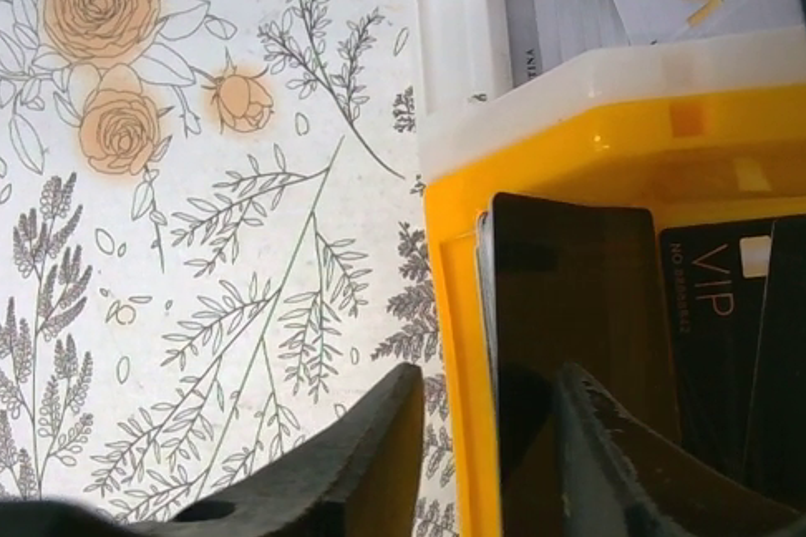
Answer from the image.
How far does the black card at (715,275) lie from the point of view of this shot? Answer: 0.190 meters
